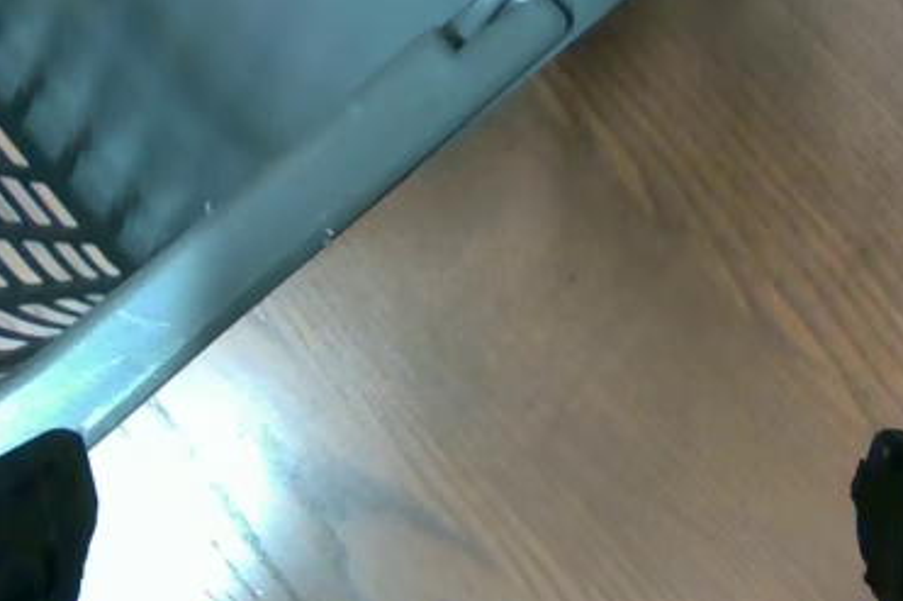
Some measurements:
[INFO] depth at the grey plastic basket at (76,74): 38.2 cm
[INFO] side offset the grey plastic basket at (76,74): 19.1 cm left
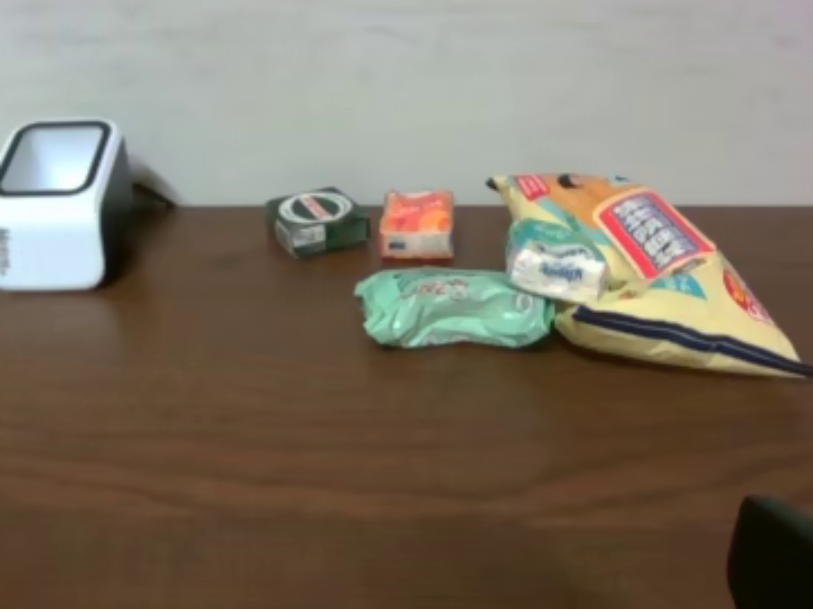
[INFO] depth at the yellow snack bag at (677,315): 37.4 cm
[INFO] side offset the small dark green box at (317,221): 1.8 cm left
